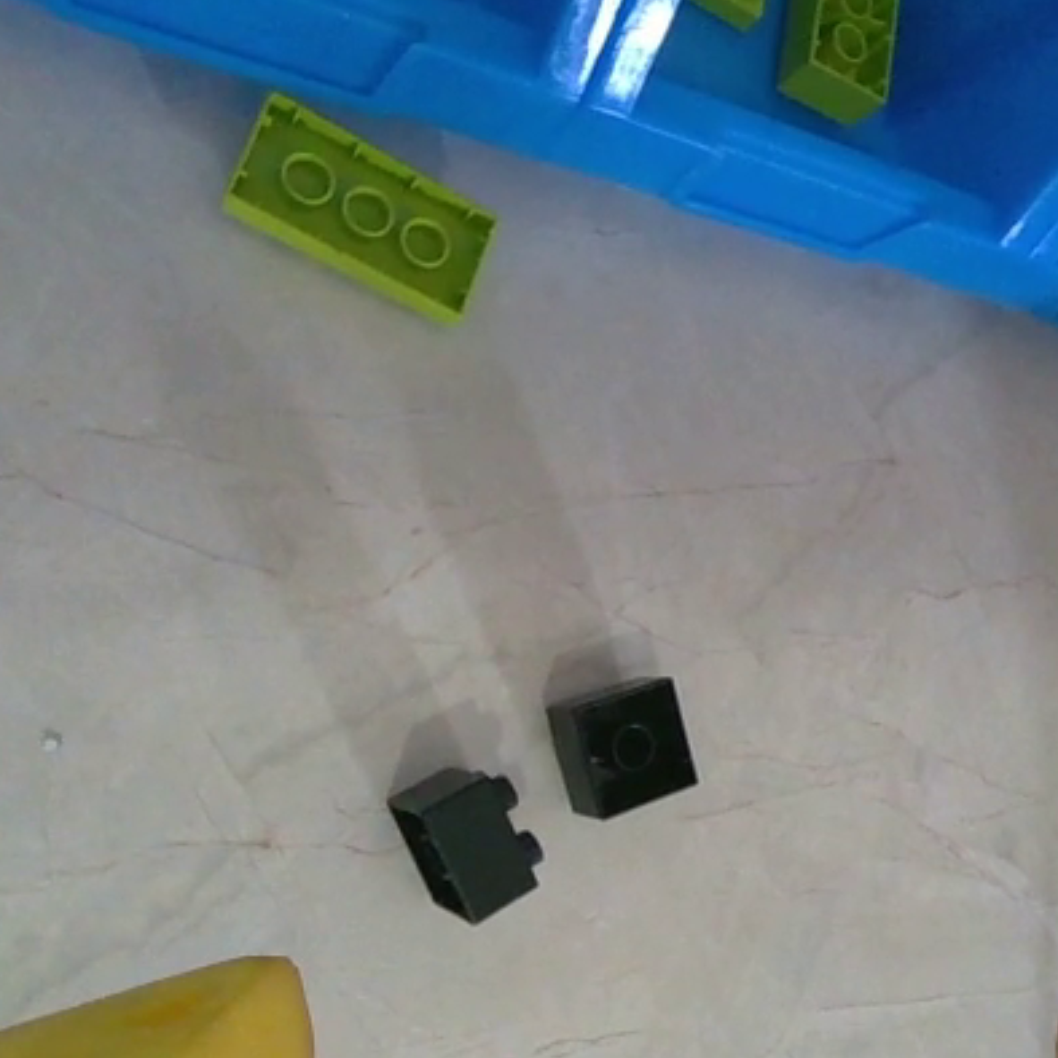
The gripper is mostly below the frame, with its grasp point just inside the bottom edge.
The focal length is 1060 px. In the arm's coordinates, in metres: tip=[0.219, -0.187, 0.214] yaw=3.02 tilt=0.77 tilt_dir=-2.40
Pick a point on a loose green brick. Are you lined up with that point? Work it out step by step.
Loose green brick: at (361, 208)
Spot straight below the gripper: (251, 834)
Gap right in the picture ≈ 0.019 m
Gap up in the picture ≈ 0.159 m
Picture right, in the arm's axes = (cos(yaw), sin(yaw)) = (cos(3.02), sin(3.02)) = (-0.993, 0.121)
Picture up, in the arm's axes = (-sin(yaw), cos(yaw)) = (-0.121, -0.993)
Move = gap right × picture right + gap up × picture up = 0.019 × (-0.993, 0.121) + 0.159 × (-0.121, -0.993) = (-0.038, -0.156) m
Goal = tip + move = (0.219, -0.187) + (-0.038, -0.156) = (0.181, -0.343) m
Length of the move = √((-0.038)² + (-0.156)²) = 0.161 m
Lined up (within 0.02 m)? 0.161 ≥ 0.02, so no
